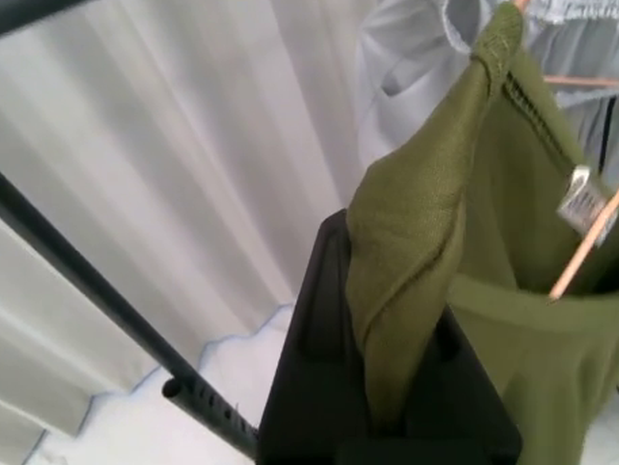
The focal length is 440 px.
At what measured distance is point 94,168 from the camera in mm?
953

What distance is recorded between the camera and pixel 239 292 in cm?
135.6

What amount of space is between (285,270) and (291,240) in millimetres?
95

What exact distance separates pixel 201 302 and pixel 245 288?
0.459 feet

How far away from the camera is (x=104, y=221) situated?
1044 millimetres

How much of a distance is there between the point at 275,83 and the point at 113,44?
0.330 metres

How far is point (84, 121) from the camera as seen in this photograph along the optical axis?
2.908 feet

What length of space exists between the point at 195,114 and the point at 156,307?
585 millimetres

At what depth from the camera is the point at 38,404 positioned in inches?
49.61

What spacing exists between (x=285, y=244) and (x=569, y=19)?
38.71 inches

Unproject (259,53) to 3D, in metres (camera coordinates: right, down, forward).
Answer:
(-0.105, -0.375, 0.931)

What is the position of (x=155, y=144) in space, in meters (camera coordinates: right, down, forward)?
(-0.335, -0.191, 0.969)

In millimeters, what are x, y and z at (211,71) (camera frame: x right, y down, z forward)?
(-200, -332, 916)

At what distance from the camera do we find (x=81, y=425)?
1398 millimetres

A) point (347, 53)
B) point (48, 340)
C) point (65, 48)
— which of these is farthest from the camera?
point (48, 340)

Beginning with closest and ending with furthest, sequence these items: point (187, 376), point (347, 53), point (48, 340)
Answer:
point (187, 376)
point (347, 53)
point (48, 340)

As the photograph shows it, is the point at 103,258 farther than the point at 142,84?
Yes

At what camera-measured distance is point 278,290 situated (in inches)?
55.00

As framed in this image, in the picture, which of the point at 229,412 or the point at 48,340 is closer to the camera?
the point at 229,412

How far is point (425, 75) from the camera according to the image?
0.472 m

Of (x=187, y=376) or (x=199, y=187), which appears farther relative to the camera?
(x=199, y=187)

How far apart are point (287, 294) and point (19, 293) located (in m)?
0.702

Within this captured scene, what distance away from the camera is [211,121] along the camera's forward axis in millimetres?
973
